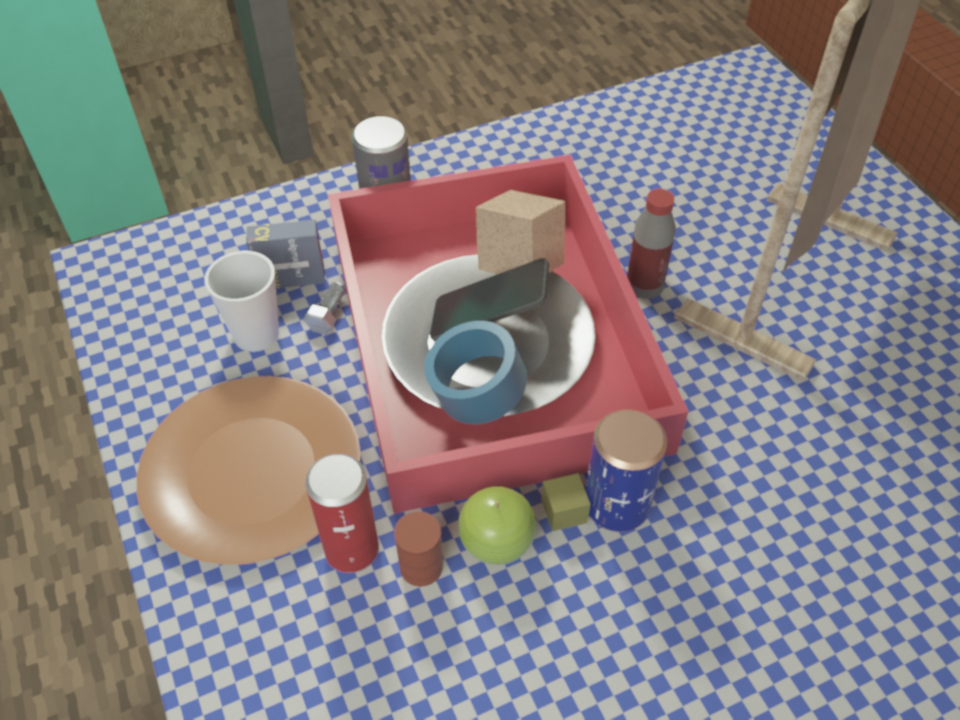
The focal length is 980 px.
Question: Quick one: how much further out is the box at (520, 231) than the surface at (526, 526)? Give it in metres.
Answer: about 0.169 m

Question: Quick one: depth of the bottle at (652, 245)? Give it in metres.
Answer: about 1.085 m

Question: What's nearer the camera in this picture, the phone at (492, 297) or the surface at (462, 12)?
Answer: the phone at (492, 297)

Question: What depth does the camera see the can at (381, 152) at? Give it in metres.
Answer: about 1.140 m

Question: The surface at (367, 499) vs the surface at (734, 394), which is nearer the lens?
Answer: the surface at (367, 499)

